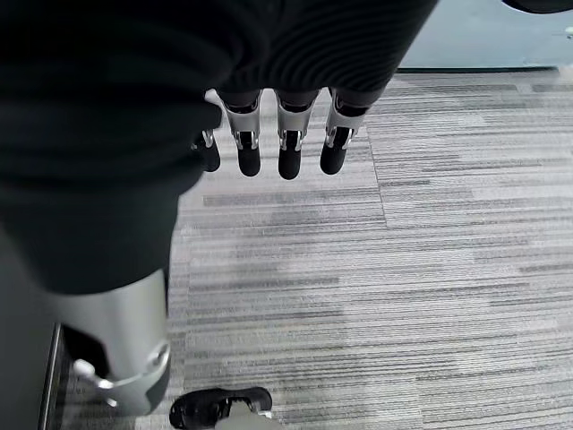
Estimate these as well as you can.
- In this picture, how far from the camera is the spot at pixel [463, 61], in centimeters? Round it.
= 71
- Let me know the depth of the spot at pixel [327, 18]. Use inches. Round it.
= 2
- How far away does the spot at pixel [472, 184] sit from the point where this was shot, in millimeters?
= 699
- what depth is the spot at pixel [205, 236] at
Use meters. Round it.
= 0.64
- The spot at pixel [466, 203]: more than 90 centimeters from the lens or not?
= no
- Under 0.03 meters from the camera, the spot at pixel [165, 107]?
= no
